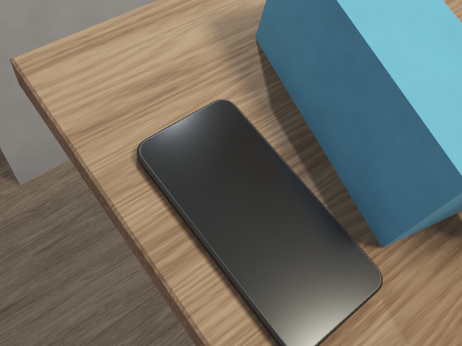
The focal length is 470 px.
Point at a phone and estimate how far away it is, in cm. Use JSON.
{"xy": [260, 224], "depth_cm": 26.7}
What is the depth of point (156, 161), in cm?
27.4
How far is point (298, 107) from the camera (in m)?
0.318
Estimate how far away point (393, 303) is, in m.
0.267
